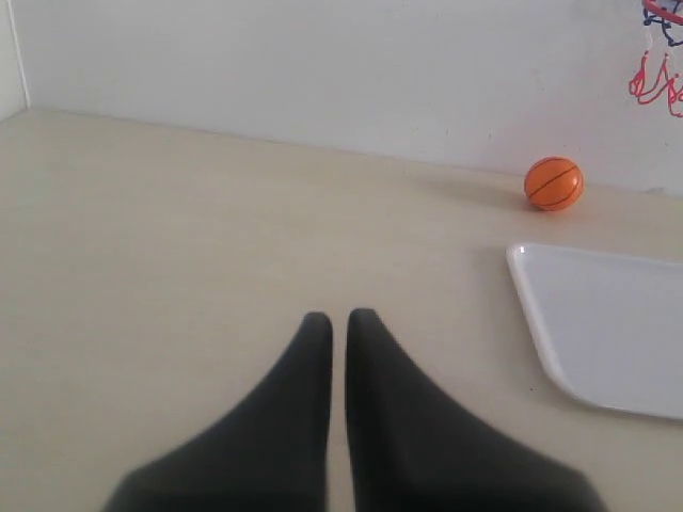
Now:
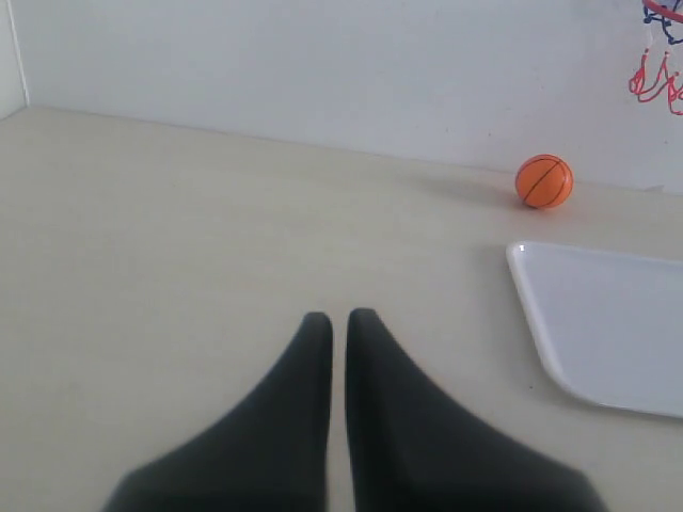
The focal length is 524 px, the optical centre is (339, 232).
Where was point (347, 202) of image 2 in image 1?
[347, 203]
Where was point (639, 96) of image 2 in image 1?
[639, 98]
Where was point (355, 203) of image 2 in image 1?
[356, 204]
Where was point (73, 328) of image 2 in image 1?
[72, 328]
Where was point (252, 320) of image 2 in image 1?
[252, 321]
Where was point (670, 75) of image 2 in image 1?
[670, 77]
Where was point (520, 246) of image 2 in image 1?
[520, 248]
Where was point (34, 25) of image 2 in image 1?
[35, 26]
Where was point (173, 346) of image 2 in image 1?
[172, 346]
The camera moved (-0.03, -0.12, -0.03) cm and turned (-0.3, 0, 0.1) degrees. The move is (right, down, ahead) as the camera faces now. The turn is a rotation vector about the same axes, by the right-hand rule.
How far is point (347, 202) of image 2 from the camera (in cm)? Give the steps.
In image 1: (347, 203)
Lens distortion: small
Without the rotation = (347, 203) rotated by (0.3, 0, -0.1) degrees = (347, 200)
Disparity in y = 200 - 202 = -2 px, too small to triangulate
Depth ≈ 57.6 cm
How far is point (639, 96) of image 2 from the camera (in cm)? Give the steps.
In image 1: (639, 98)
Lens distortion: small
Without the rotation = (639, 98) rotated by (0.3, 0, -0.1) degrees = (639, 95)
Disparity in y = 95 - 96 = -1 px, too small to triangulate
Depth ≈ 61.4 cm
